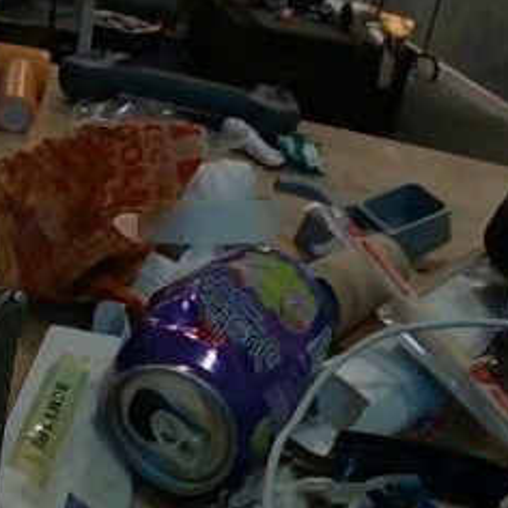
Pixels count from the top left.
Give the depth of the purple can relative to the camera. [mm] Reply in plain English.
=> Around 322 mm.
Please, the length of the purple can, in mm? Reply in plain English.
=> Estimated 108 mm.
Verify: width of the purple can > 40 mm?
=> Yes.
